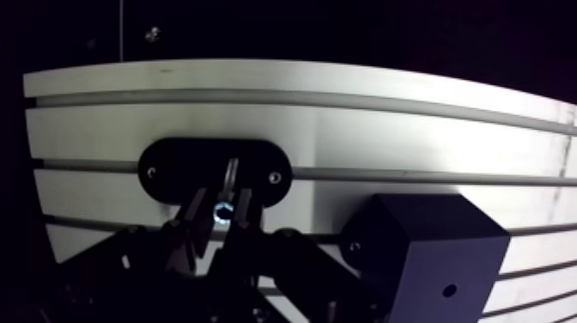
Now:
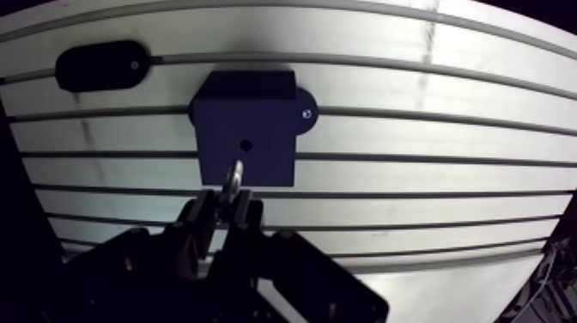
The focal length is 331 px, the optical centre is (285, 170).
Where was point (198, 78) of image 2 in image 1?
[356, 201]
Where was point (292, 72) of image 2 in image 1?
[460, 196]
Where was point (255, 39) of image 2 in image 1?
[428, 156]
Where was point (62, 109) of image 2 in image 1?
[137, 221]
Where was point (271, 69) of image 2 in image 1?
[439, 192]
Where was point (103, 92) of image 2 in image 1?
hidden
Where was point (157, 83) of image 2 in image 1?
[298, 203]
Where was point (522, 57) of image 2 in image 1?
out of view
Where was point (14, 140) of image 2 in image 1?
[51, 246]
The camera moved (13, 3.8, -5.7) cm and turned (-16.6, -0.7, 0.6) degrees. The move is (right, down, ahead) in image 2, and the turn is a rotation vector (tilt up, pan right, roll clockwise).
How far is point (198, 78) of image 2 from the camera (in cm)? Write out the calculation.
Same point in image 1: (356, 201)
Lens distortion: small
Corrected for the turn = (356, 201) rotated by (16.6, 0.7, -0.6) degrees = (361, 103)
Shift in x = 361 - 198 = 163 px
Pixels from centre = 361 - 285 = 76 px
Depth = (focal length × move right - pixels from centre × move ahead) / shift = (331 × 13 - 76 × (-5.7)) / 163 = (4303 - (-433.2)) / 163 = 4736.2 / 163 = 29.1 cm
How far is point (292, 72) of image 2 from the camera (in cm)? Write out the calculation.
Same point in image 1: (460, 196)
Lens distortion: too large to triangulate
Estimated depth ≈ 27.3 cm
